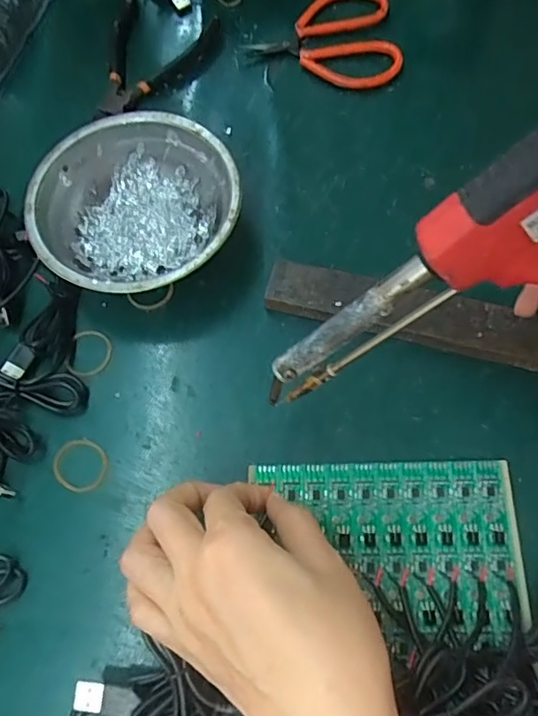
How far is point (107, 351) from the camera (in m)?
0.332
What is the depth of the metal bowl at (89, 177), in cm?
34.4
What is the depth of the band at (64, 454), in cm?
31.2
